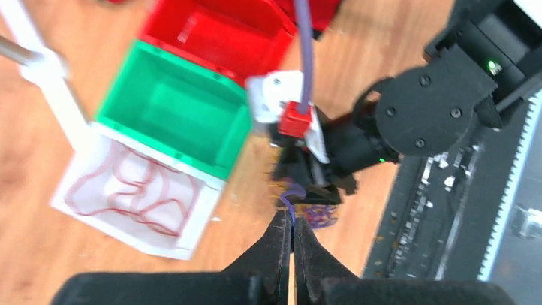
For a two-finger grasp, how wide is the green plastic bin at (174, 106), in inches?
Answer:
~4.7 inches.
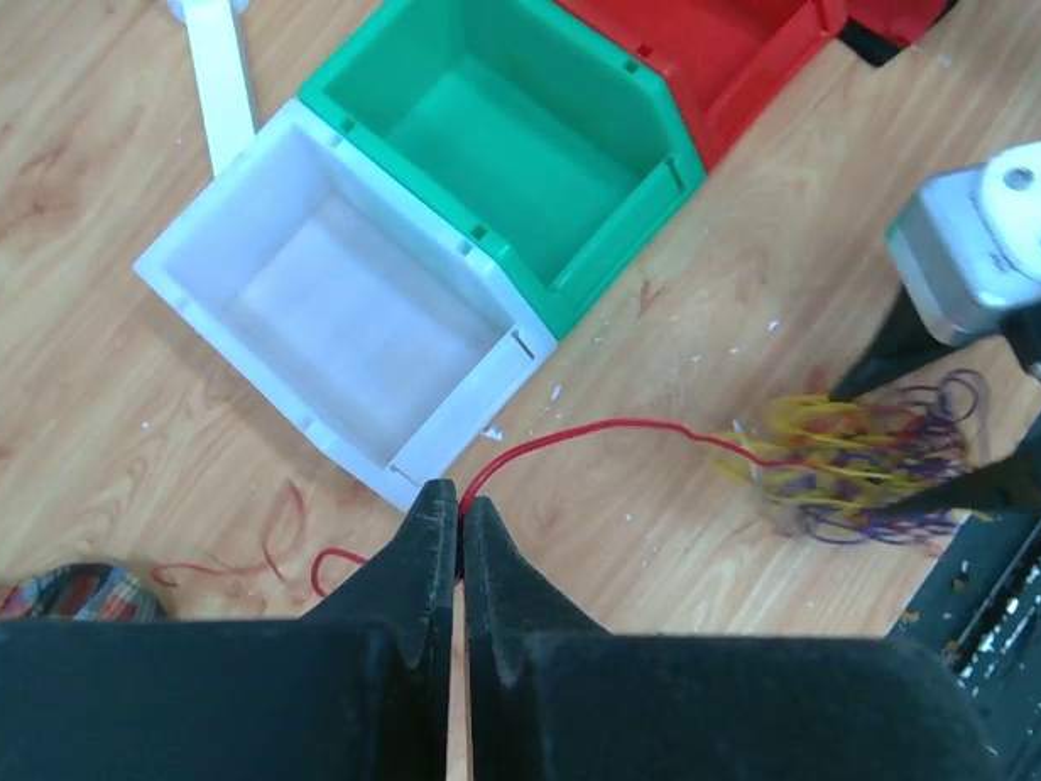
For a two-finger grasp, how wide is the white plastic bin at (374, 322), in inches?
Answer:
~4.7 inches.
